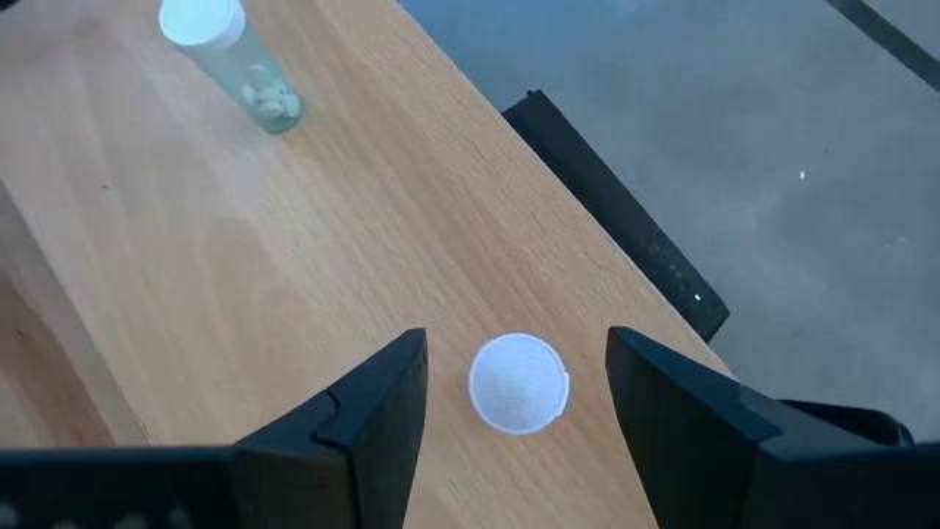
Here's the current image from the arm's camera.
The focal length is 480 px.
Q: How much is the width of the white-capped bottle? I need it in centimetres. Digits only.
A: 2.7
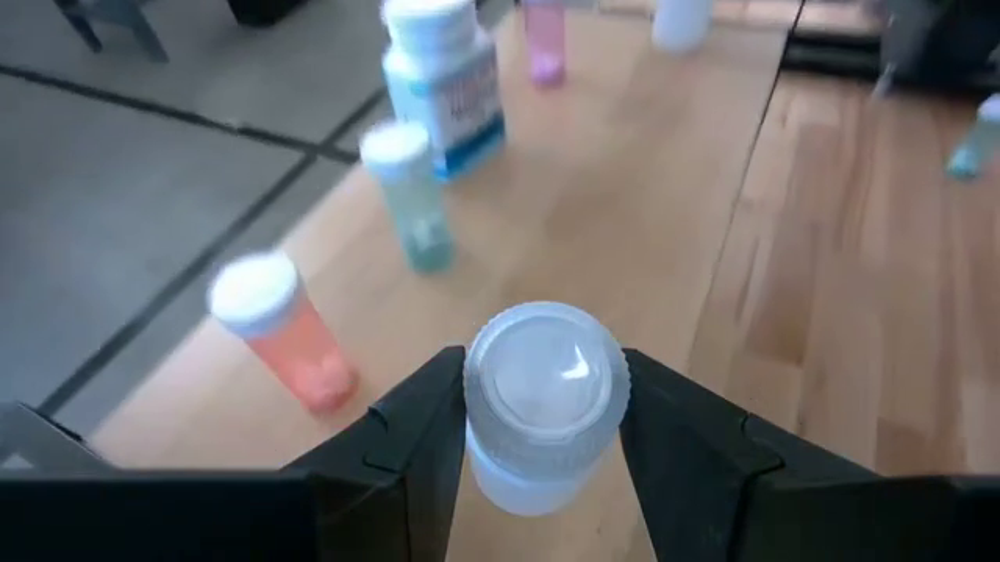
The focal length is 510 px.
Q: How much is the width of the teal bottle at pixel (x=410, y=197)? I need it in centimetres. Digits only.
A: 2.5
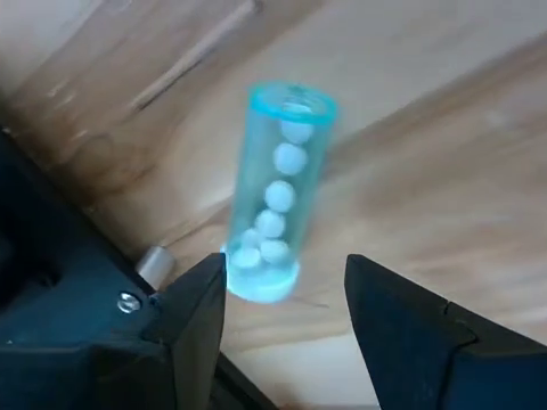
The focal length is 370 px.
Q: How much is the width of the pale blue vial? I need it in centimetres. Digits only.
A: 2.6
